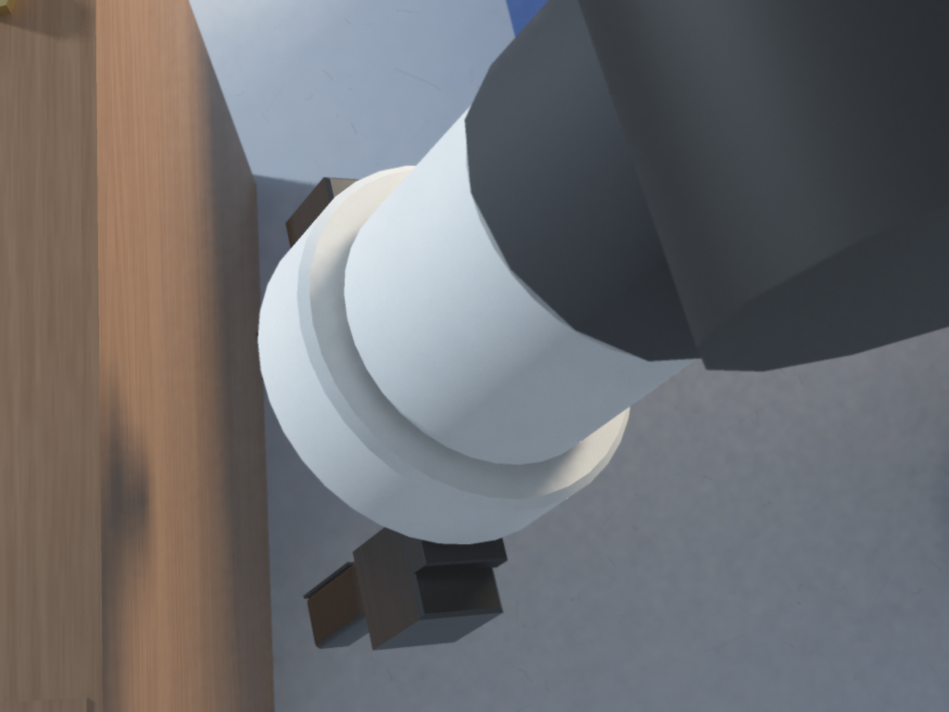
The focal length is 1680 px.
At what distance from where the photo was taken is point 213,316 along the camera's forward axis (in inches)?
23.30

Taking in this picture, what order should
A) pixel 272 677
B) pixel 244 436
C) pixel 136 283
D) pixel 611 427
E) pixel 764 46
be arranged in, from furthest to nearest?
pixel 272 677
pixel 244 436
pixel 136 283
pixel 611 427
pixel 764 46

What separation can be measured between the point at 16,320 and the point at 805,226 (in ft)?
0.758

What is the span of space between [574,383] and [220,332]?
31.3 cm

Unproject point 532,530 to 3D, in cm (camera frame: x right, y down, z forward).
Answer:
(2.5, 7.5, 72.1)

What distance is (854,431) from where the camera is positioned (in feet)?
2.402

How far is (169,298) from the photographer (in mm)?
498

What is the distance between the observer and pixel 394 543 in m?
0.370

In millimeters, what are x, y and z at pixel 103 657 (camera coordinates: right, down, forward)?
(-84, 68, 377)

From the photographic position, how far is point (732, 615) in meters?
0.713

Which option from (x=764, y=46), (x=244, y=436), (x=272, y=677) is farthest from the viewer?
(x=272, y=677)

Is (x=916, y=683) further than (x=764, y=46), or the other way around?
(x=916, y=683)

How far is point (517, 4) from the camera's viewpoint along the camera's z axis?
742 millimetres

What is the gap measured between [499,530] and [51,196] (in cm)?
13.8

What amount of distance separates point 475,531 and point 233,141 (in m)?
0.361

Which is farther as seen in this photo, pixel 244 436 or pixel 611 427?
pixel 244 436

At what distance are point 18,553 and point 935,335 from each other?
47.7 cm

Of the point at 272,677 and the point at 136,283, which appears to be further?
the point at 272,677

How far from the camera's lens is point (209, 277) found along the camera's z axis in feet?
1.931

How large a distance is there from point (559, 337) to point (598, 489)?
1.407 ft

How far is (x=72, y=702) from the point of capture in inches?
14.71

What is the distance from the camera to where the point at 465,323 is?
0.313m

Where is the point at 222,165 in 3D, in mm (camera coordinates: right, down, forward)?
(-97, -73, 643)
